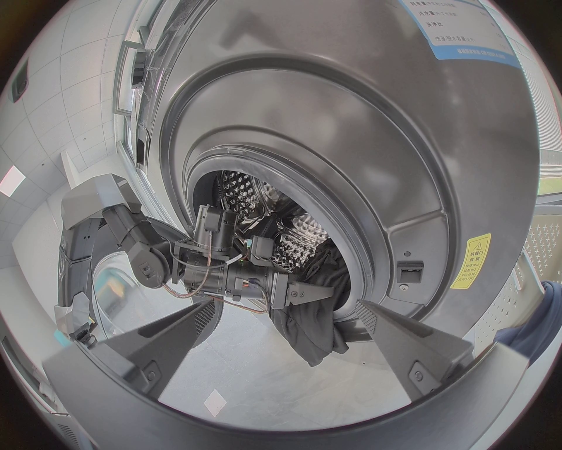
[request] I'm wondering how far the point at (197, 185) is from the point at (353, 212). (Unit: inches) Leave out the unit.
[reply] 7.9
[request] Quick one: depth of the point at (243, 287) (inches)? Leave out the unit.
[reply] 6.8
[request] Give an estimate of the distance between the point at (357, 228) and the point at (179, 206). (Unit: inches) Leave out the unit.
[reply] 13.2
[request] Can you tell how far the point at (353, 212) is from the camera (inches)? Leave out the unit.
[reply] 4.0
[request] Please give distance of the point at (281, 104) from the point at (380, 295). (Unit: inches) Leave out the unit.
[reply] 7.4
